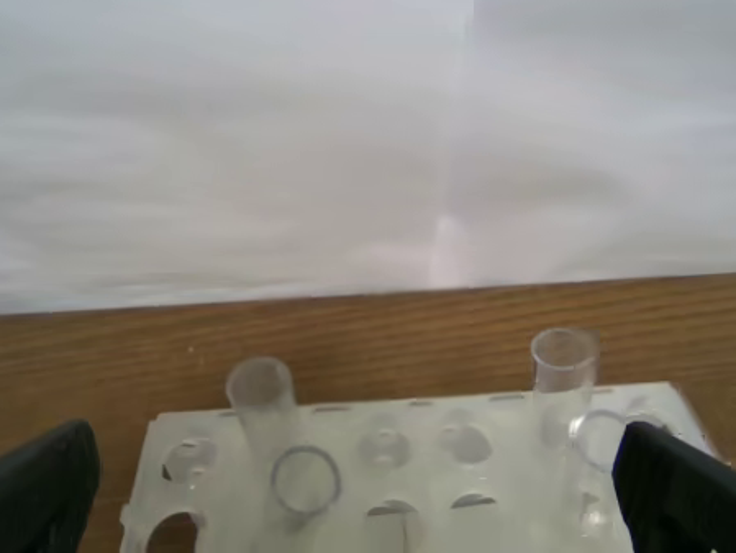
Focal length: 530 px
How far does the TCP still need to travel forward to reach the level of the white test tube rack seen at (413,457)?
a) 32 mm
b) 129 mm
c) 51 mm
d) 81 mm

c

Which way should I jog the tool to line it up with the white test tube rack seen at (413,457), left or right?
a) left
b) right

b

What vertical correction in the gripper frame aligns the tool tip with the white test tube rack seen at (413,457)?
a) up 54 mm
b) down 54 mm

b

